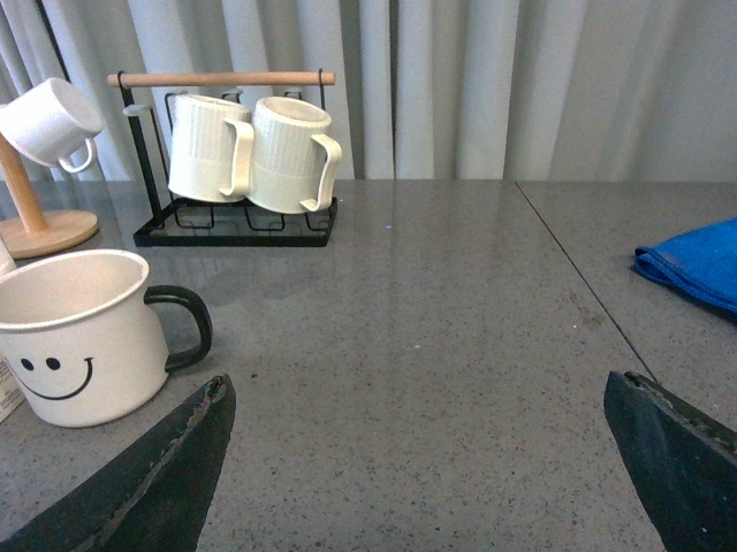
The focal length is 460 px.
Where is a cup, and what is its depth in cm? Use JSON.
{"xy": [83, 345], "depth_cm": 26.1}
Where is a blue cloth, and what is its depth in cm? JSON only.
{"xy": [694, 261], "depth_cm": 42.3}
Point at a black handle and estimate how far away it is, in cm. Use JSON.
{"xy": [157, 293], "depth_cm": 29.1}
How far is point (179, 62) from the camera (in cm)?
64.8
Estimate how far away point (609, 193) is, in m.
0.674
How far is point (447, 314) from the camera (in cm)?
40.0
